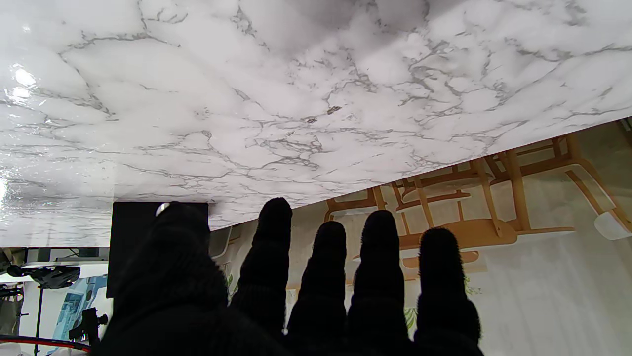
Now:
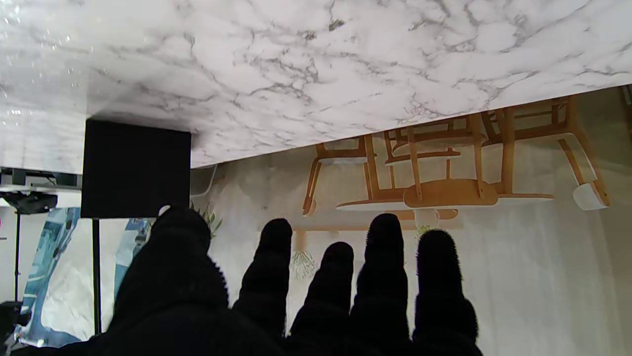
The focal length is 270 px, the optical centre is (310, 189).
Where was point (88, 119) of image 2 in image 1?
[115, 202]
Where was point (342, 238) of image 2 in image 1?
hidden
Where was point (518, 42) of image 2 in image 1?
[501, 101]
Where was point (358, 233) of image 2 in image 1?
hidden
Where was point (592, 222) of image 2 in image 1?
[622, 251]
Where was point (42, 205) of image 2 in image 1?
[65, 279]
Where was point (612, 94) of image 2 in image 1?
[610, 125]
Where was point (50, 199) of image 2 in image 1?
[73, 271]
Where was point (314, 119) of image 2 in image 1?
[322, 180]
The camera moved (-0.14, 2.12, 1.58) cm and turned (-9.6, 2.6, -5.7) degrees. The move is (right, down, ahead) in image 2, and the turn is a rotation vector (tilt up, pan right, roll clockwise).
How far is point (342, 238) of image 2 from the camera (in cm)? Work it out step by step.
Match in image 1: hidden, so can't triangulate
Depth by eye: about 63.7 cm
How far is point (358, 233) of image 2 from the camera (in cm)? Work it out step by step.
Match in image 1: hidden, so can't triangulate
Depth by eye: about 62.5 cm
